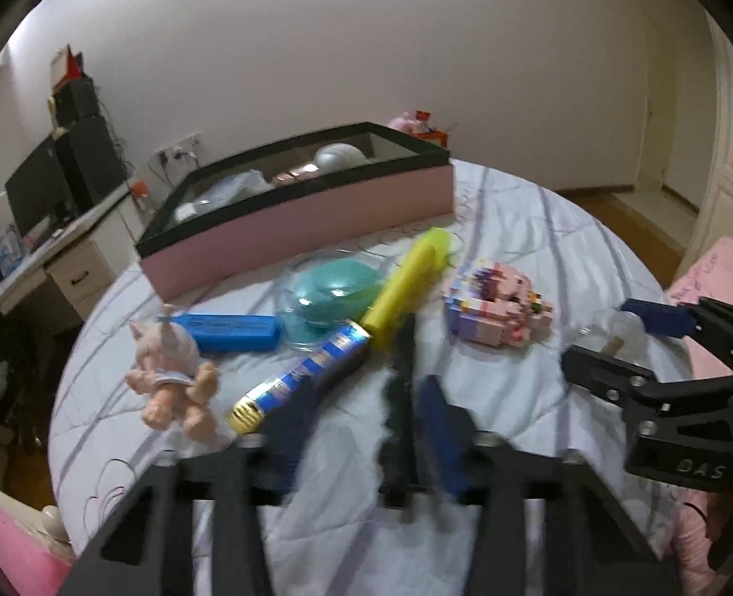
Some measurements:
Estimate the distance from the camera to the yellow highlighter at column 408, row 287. 0.166 meters
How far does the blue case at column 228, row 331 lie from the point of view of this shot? 0.165 meters
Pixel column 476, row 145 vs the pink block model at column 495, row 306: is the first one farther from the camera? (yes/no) yes
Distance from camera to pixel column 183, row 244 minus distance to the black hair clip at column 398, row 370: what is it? 0.070 meters
